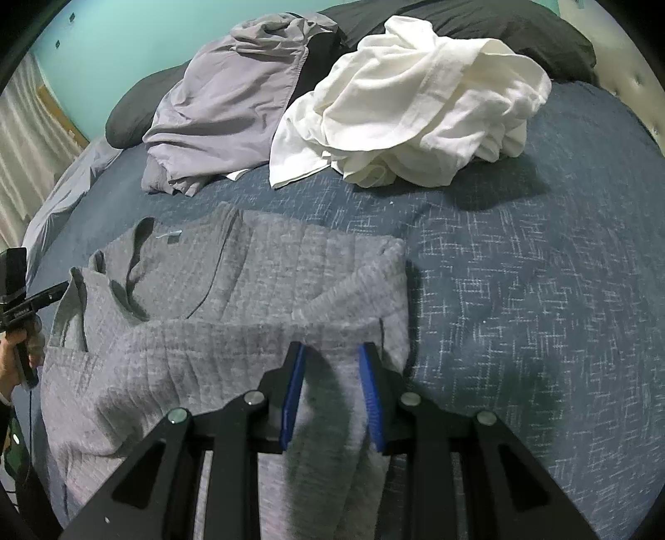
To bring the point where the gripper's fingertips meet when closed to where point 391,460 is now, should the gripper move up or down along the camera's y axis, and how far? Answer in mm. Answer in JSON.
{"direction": "down", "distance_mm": 57}

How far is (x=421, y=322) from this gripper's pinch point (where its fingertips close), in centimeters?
5.7

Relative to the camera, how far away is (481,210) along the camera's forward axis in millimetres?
170

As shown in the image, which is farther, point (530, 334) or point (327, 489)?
point (530, 334)

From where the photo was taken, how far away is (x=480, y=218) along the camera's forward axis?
0.547 feet

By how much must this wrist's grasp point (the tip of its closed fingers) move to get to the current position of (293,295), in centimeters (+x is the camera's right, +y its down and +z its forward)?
(-2.4, -3.0, 2.7)

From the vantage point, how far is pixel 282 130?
0.252 m

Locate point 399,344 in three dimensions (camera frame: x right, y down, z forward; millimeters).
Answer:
(36, 31, 129)

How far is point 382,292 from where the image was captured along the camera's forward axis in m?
0.136

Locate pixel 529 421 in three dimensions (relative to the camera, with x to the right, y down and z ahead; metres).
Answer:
(0.114, 0.078, 0.098)

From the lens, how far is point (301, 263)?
0.539 feet

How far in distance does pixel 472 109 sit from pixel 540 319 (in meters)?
0.136

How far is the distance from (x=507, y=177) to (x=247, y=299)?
0.248 m

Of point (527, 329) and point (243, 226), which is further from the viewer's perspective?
point (243, 226)

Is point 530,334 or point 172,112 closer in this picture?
point 530,334

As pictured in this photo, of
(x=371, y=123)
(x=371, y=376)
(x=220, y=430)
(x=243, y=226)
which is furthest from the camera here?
(x=243, y=226)

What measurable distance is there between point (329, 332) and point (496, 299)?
107 mm

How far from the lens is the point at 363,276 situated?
0.138 m

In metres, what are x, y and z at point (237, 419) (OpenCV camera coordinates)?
(-0.029, 0.041, 0.067)

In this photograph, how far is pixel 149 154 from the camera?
32.5 centimetres

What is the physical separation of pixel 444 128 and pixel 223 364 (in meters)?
0.192

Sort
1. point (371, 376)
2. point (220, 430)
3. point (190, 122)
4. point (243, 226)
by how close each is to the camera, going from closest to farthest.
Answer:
point (220, 430)
point (371, 376)
point (243, 226)
point (190, 122)

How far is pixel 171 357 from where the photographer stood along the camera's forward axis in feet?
0.430

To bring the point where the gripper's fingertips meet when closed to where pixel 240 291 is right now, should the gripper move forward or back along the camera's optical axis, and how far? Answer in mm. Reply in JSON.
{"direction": "forward", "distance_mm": 42}

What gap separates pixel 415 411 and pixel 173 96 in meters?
0.521

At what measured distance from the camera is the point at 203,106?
26.7 cm

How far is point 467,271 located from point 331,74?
0.217 metres
